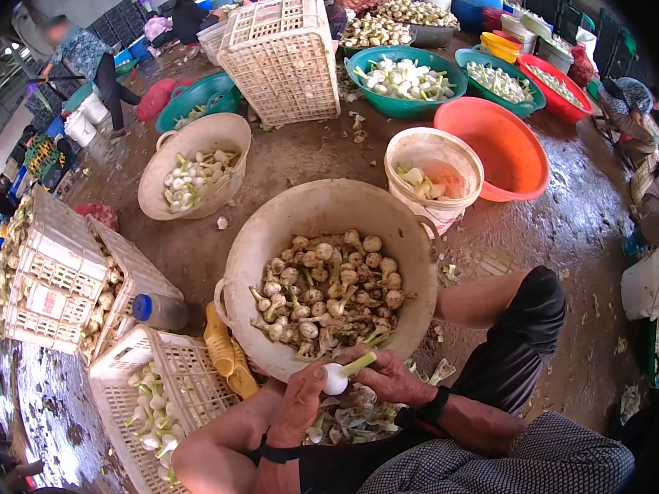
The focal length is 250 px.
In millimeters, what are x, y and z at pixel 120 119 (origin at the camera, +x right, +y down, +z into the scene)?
(-1710, -1100, 1351)

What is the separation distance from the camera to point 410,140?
66.9 centimetres

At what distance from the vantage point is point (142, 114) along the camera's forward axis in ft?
4.856

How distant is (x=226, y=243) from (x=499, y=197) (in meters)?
0.975

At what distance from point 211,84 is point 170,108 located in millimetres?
307

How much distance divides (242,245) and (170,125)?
1.151 m

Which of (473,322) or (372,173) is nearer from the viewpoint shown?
(473,322)

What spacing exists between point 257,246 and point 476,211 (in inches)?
29.58

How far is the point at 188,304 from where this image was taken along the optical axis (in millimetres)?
772

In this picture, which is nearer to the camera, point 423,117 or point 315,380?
point 315,380

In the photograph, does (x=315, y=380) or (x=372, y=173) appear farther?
(x=372, y=173)

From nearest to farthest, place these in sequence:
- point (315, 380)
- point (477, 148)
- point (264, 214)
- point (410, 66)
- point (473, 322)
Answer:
point (315, 380), point (473, 322), point (264, 214), point (477, 148), point (410, 66)

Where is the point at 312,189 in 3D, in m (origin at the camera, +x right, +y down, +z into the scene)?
(-0.048, -0.161, 0.701)

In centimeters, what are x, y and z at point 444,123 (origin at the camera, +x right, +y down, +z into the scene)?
(44.8, -47.7, 81.7)

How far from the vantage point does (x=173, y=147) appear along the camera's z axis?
96.4 cm

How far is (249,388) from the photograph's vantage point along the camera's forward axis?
64.2cm

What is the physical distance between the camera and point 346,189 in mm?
697

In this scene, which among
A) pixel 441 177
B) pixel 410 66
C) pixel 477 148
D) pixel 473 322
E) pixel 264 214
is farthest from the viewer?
pixel 410 66

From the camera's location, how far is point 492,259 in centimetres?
71.7

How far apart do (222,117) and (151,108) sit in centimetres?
127.4

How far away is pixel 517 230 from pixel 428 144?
47.5 cm

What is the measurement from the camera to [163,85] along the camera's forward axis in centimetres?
143.0

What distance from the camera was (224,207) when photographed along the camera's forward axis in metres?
0.925
